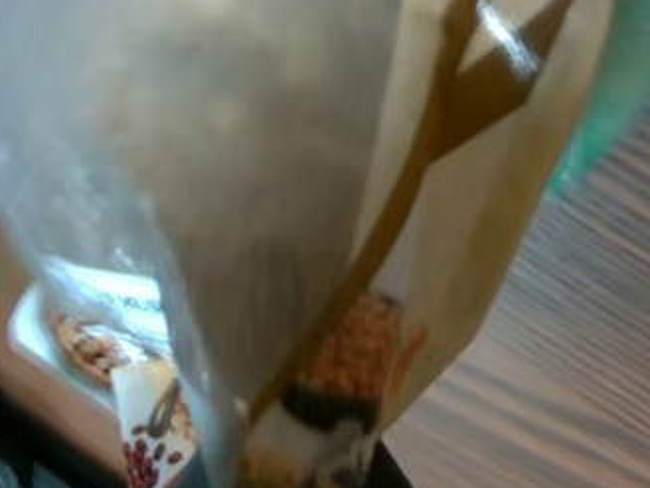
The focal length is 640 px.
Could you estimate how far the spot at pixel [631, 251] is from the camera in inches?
5.6in

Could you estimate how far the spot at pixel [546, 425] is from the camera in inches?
7.1in

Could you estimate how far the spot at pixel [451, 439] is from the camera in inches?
7.9in

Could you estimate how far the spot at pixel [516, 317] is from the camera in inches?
6.4in

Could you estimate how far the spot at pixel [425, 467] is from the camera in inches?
8.3in

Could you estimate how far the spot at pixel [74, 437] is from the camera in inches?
12.4in

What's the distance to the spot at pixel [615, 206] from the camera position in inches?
5.4in

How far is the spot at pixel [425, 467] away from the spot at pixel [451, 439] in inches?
0.7in

